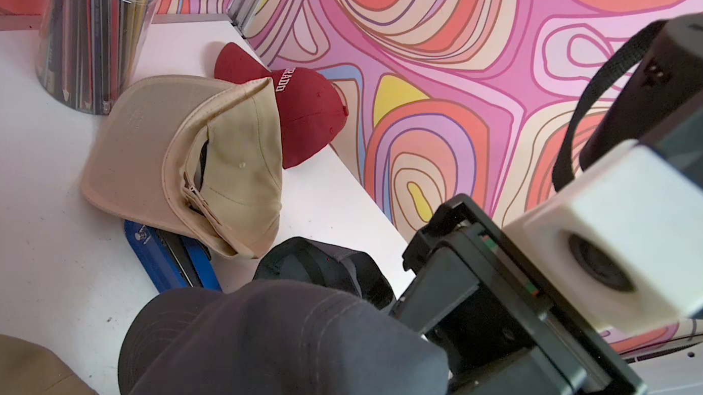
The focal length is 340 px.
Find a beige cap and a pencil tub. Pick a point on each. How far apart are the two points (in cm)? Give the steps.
Beige cap: pixel (173, 112), depth ≈ 37.3 cm
Pencil tub: pixel (102, 3), depth ≈ 29.2 cm
Offset in the image plane ≈ 6.5 cm
Depth offset = 37.3 - 29.2 = 8.1 cm
Straight-line distance = √(offset in the image plane² + depth offset²) = √(6.5² + 8.1²) = 10.4 cm
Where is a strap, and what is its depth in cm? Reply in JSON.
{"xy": [628, 55], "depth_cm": 14.9}
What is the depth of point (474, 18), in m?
0.544
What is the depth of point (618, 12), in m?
0.470
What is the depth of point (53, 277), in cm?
28.9
